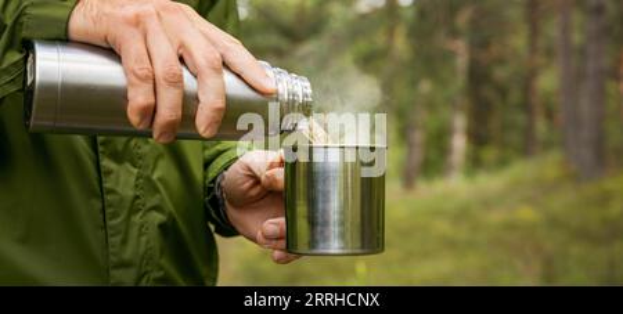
Depth reading at the thermos body located at (103, 94) (m)? About 1.12 meters.
What's the distance from my viewpoint to point (179, 36) (m)? About 1.09 meters.
Say which is nearer to the lens: the metal cup or point (222, 169). The metal cup.
What distance separates point (64, 184) from the camera (m)? About 1.32 meters.
What is the Euclidean distance between the thermos body located at (103, 94) and the metal cup located at (334, 199) (m)? About 0.21 meters.
distance from camera to point (85, 199) (m)? About 1.34 meters.
How far do you reckon point (85, 199) is from point (64, 184) (m)? About 0.03 meters.
